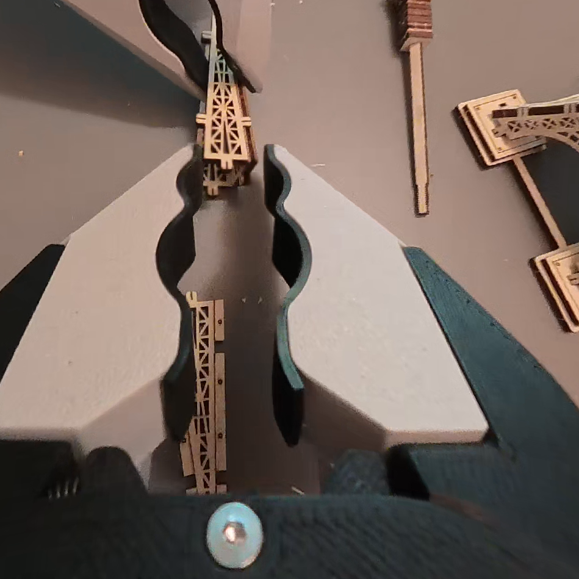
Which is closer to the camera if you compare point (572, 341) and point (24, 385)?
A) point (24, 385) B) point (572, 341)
A
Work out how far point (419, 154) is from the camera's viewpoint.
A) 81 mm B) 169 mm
B
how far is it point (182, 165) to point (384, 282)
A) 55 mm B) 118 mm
A
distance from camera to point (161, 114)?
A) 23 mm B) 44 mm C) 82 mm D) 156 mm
D
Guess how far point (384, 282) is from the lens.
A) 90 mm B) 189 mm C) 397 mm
A
